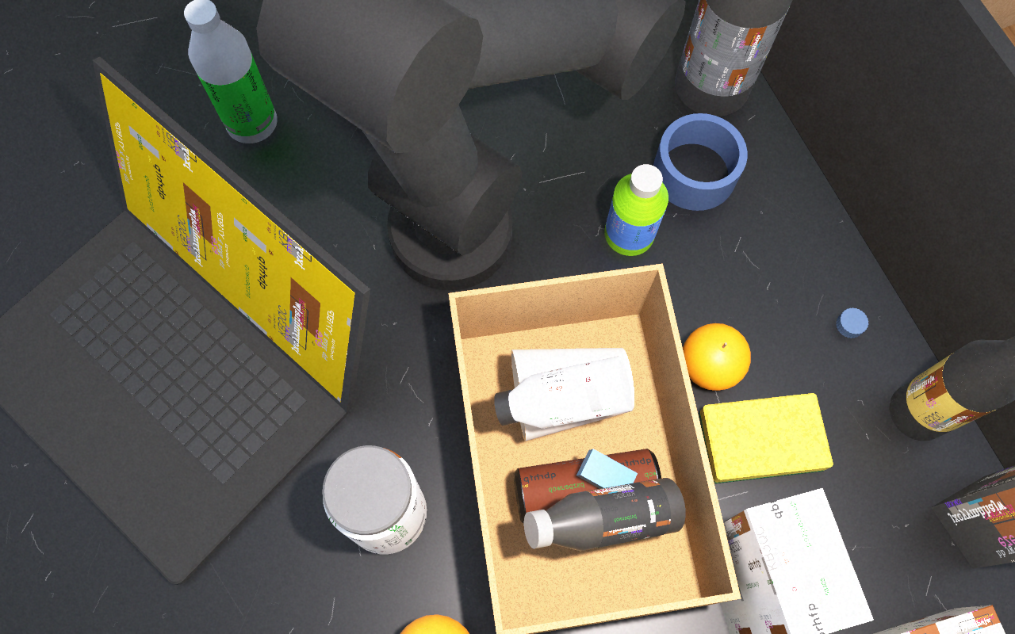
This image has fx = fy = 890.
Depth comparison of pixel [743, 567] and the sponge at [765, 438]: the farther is the sponge at [765, 438].
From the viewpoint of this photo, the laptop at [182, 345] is thirty-six inches away.
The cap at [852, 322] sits thirty-six inches from the camera.
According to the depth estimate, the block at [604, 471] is thirty-two inches from the camera.
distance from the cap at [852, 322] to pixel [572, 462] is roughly thirteen inches
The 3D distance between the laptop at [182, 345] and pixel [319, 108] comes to twelve inches.
